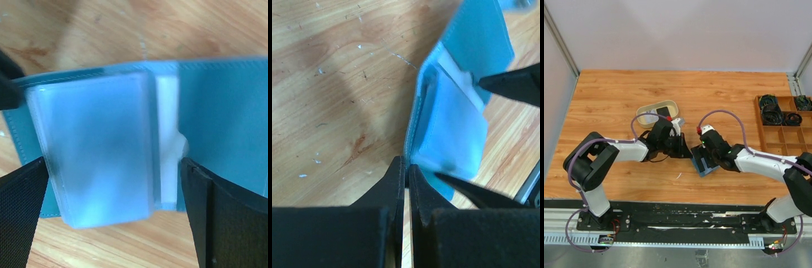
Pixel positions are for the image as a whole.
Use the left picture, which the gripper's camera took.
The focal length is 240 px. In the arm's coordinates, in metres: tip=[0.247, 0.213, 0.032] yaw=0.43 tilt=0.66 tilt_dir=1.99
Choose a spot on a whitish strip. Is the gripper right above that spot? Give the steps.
Whitish strip: at (167, 112)
Spot straight below the gripper: (115, 164)
Error right in the image ≈ 0.031 m
Error up in the image ≈ 0.032 m
Image right, in the arm's axes = (cos(yaw), sin(yaw)) = (cos(0.43), sin(0.43)) = (0.909, 0.417)
Image up, in the arm's axes = (-sin(yaw), cos(yaw)) = (-0.417, 0.909)
Move = error right × image right + error up × image up = 0.031 × (0.909, 0.417) + 0.032 × (-0.417, 0.909) = (0.015, 0.042) m
Goal = tip + move = (0.247, 0.213) + (0.015, 0.042) = (0.262, 0.255) m
Length of the move = √(0.015² + 0.042²) = 0.045 m
Lined up (within 0.02 m)? 0.045 ≥ 0.02, so no
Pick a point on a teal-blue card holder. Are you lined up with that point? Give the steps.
Teal-blue card holder: at (230, 117)
Spot straight below the gripper: (115, 164)
Error right in the image ≈ 0.068 m
Error up in the image ≈ 0.029 m
Image right, in the arm's axes = (cos(yaw), sin(yaw)) = (cos(0.43), sin(0.43)) = (0.909, 0.417)
Image up, in the arm's axes = (-sin(yaw), cos(yaw)) = (-0.417, 0.909)
Move = error right × image right + error up × image up = 0.068 × (0.909, 0.417) + 0.029 × (-0.417, 0.909) = (0.050, 0.055) m
Goal = tip + move = (0.247, 0.213) + (0.050, 0.055) = (0.297, 0.268) m
Length of the move = √(0.050² + 0.055²) = 0.074 m
Lined up (within 0.02 m)? 0.074 ≥ 0.02, so no
